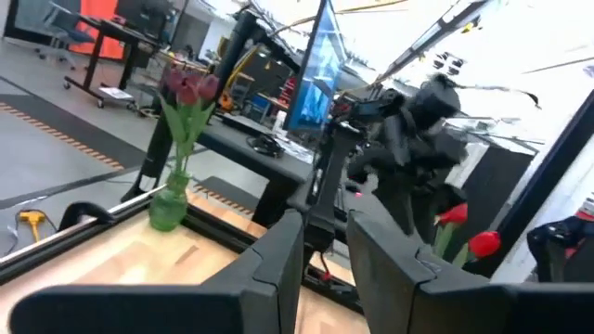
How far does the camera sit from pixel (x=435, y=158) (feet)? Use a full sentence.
From where the picture was taken, pixel (x=435, y=158) is about 1.3 ft away.
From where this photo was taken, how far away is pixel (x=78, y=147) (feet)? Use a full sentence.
From the lens, pixel (x=78, y=147) is about 8.5 ft away.
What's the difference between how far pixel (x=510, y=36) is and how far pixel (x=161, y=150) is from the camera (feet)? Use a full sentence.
With pixel (x=161, y=150) set to zero depth, pixel (x=510, y=36) sits at 4.8 ft.
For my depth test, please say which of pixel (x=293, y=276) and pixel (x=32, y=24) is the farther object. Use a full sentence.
Seen from the camera, of pixel (x=293, y=276) and pixel (x=32, y=24) the further one is pixel (x=32, y=24).
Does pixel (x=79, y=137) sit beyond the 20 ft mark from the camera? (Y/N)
N
